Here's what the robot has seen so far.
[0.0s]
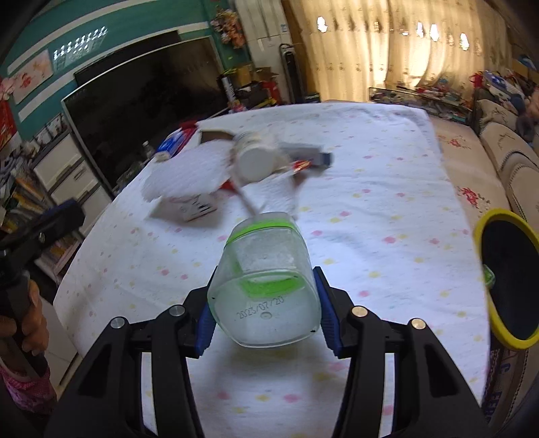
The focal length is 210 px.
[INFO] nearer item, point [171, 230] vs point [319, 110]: point [171, 230]
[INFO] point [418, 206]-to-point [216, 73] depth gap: 144.7 cm
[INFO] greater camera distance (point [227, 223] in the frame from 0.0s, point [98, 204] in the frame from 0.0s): point [98, 204] in the frame from 0.0s
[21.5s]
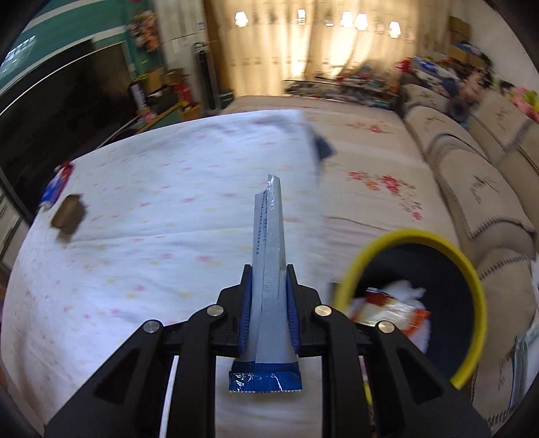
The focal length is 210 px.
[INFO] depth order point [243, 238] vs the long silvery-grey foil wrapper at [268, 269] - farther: point [243, 238]
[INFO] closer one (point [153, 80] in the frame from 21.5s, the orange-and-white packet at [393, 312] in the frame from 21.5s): the orange-and-white packet at [393, 312] in the frame from 21.5s
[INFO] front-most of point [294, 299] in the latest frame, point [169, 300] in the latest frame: point [294, 299] in the latest frame
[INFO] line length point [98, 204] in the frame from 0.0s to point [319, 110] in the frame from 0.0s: 134.5 cm
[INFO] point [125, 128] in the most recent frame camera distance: 141.1 cm
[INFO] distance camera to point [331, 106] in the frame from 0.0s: 35.9 cm
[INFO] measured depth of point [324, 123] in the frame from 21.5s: 147.5 cm
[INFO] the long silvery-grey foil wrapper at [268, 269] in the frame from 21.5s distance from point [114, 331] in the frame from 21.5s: 16.6 cm
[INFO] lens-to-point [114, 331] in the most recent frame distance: 13.4 cm
